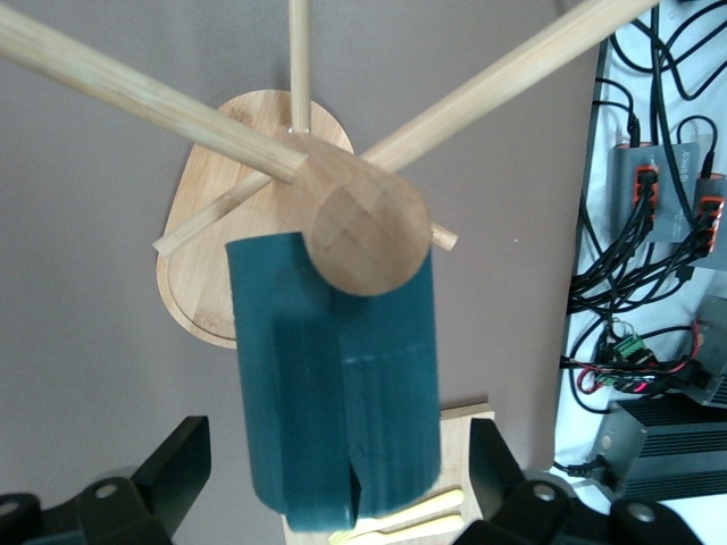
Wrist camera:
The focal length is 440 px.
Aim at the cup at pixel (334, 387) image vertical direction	up
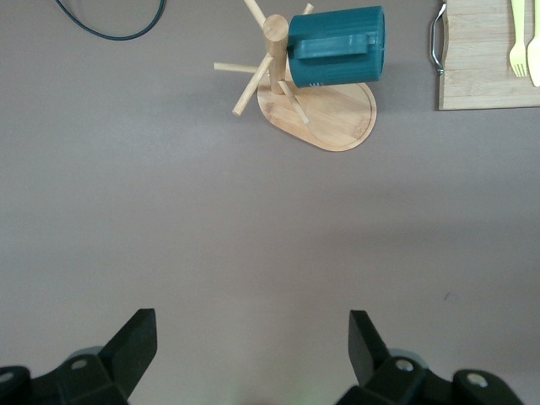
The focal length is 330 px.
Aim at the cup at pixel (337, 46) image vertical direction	up
